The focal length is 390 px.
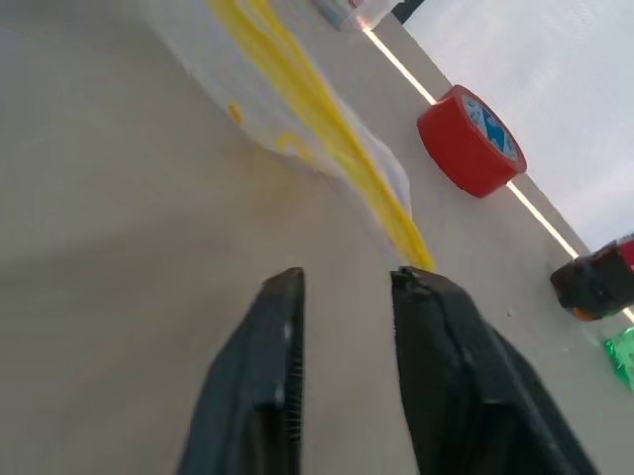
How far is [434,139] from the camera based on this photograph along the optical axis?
37.1 centimetres

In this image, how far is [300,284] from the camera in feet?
0.282

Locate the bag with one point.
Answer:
(297, 109)

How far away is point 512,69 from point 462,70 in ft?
0.276

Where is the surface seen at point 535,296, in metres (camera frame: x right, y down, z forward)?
(0.201, 0.053, 0.348)

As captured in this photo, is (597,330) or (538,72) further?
(538,72)

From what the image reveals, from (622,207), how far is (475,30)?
0.382 m

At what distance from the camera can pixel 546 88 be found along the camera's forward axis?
24.86 inches

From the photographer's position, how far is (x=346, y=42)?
383mm

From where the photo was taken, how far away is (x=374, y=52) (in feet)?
1.374

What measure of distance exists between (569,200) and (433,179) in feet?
1.495

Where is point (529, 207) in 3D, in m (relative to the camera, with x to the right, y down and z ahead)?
(0.272, -0.039, 0.482)

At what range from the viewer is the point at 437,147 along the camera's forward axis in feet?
1.209

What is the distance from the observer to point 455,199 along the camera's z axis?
35.1 cm

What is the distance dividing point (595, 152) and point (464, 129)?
1.362ft

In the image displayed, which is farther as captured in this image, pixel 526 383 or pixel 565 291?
pixel 565 291

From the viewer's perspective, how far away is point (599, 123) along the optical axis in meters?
0.605

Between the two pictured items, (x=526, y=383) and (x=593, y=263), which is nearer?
(x=526, y=383)
